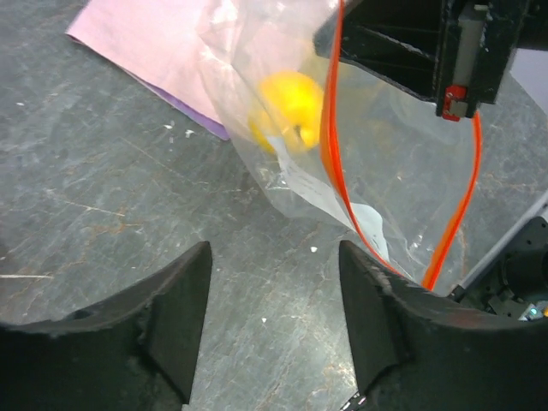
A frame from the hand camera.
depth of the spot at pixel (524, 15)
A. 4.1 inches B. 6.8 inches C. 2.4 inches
A

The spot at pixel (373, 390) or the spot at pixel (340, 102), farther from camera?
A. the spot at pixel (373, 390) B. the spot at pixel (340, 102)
B

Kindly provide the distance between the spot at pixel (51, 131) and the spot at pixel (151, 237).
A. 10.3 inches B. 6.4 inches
B

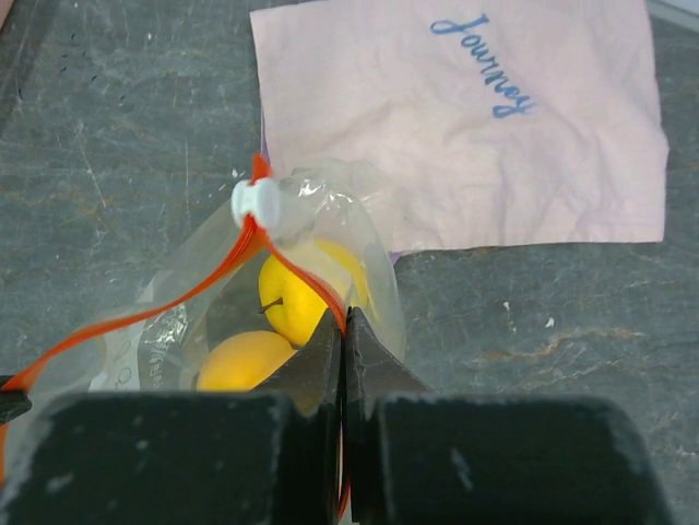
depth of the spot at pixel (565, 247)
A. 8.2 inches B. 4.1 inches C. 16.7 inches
C

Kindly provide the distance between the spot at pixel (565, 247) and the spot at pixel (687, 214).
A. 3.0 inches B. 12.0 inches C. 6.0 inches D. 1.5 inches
C

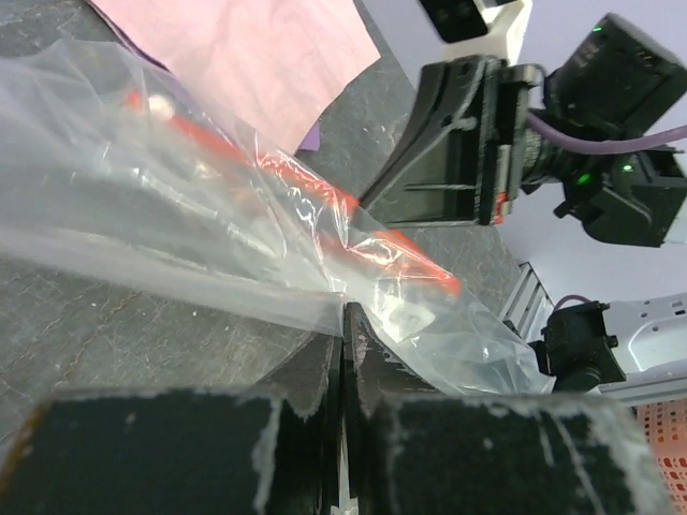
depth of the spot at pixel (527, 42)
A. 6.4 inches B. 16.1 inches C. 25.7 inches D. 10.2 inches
C

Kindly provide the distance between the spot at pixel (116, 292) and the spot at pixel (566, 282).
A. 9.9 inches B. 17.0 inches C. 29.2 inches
C

